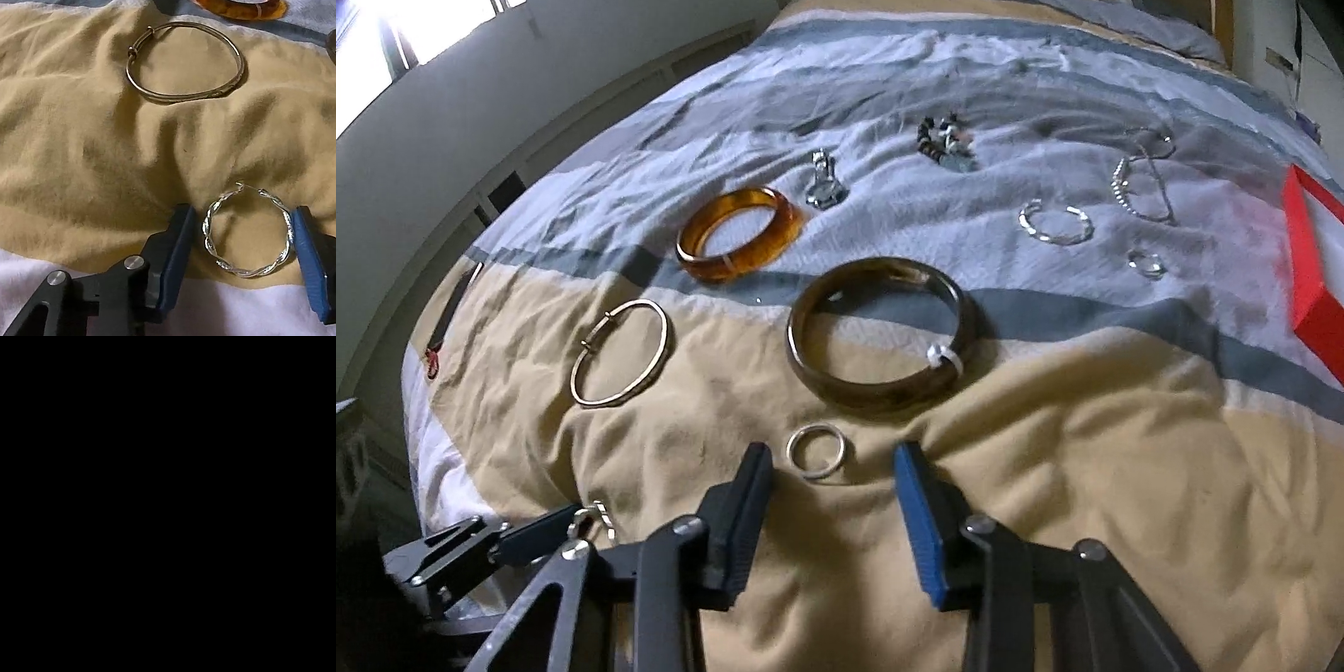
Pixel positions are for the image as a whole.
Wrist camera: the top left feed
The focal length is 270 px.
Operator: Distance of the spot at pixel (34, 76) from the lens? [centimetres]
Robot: 14.2 cm
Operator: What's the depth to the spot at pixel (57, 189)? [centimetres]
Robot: 11.0 cm
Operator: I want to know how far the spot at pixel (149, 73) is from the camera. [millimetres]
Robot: 144 mm
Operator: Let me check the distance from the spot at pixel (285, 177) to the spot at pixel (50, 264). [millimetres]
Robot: 105 mm
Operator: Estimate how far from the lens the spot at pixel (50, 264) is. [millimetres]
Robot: 96 mm
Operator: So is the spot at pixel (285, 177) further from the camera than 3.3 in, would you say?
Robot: yes
